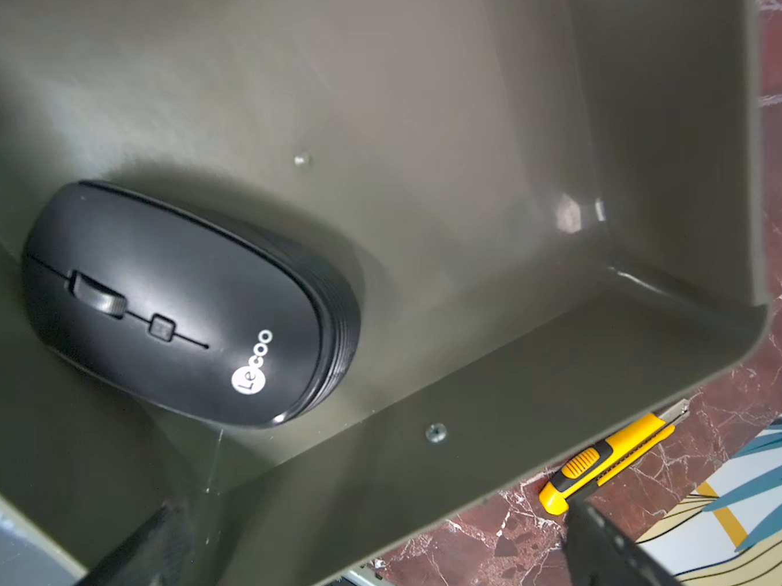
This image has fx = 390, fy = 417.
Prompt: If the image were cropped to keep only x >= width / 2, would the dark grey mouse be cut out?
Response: yes

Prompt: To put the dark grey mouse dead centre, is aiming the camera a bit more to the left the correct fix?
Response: yes

